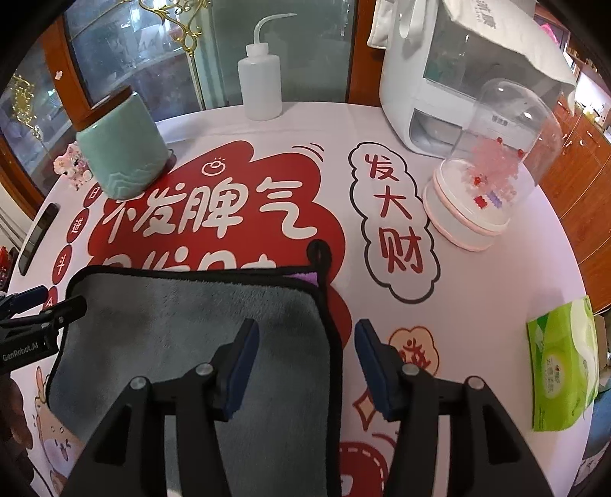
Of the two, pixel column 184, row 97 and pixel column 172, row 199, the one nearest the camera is pixel column 172, row 199.
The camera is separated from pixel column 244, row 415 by 0.13 m.
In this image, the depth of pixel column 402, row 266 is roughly 0.20 m.
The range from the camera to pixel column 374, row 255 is 0.20 m.
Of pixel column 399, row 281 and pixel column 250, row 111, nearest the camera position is pixel column 399, row 281.
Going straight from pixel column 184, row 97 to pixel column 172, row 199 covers 0.32 m.
